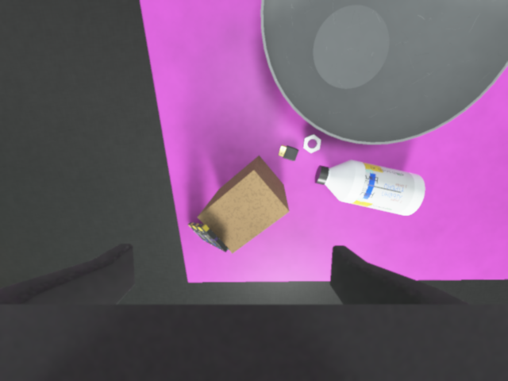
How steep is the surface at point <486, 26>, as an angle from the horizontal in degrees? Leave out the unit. 67
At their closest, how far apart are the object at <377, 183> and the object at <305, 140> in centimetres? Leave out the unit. 2.5
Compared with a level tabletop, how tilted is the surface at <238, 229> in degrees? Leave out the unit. 0
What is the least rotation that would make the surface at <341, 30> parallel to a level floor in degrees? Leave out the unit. 0
